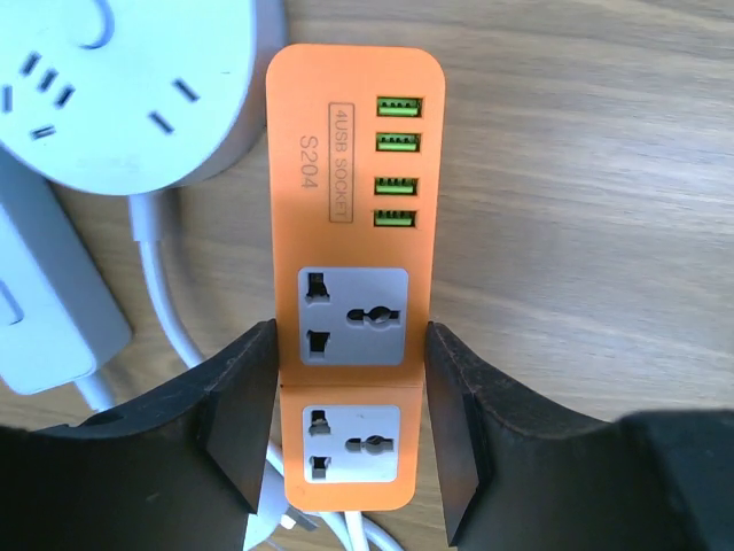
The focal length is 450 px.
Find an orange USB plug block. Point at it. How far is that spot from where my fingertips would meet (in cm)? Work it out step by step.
Where the fingertips would meet: pixel (352, 330), depth ≈ 14.9 cm
Orange USB plug block: pixel (356, 111), depth ≈ 11.9 cm
Forward = object depth - fingertip depth = 11.9 - 14.9 = -3.0 cm
Right of the fingertips ≈ 0.2 cm
Down from the fingertips ≈ -6.1 cm
Distance = √(forward² + right² + down²) = √((-3.0)² + 0.2² + (-6.1)²) = 6.8 cm
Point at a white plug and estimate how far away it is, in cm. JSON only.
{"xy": [131, 96], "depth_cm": 12.8}
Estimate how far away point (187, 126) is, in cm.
13.0
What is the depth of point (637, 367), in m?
0.171
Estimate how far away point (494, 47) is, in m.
0.142
